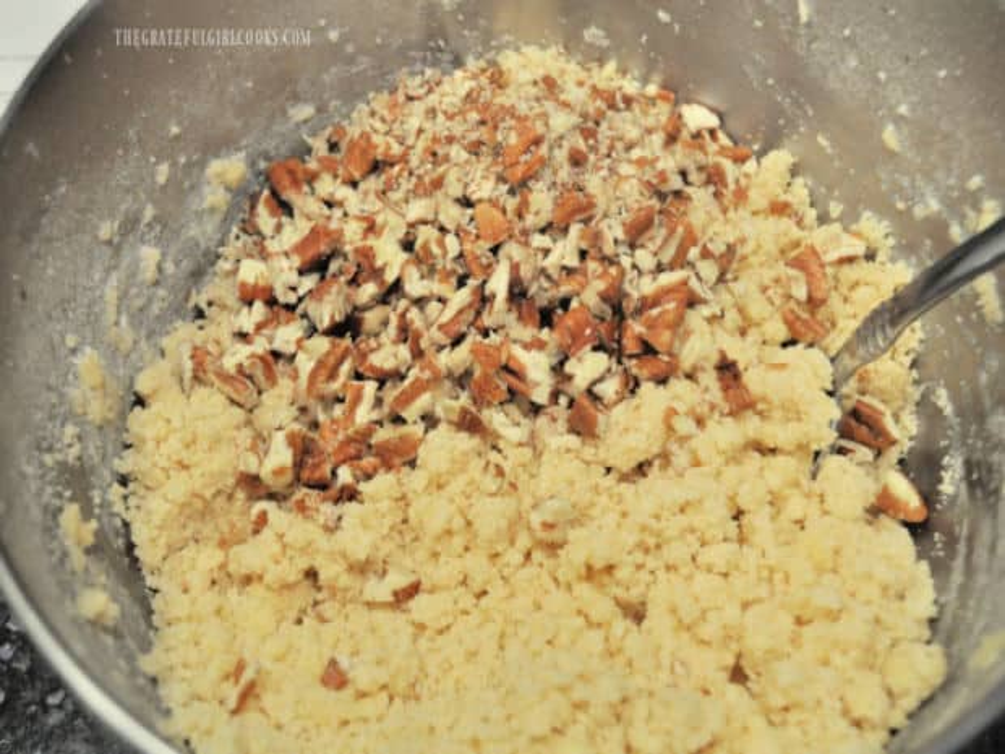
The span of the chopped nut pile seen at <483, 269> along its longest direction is 15 cm.
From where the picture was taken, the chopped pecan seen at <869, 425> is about 29 cm away.
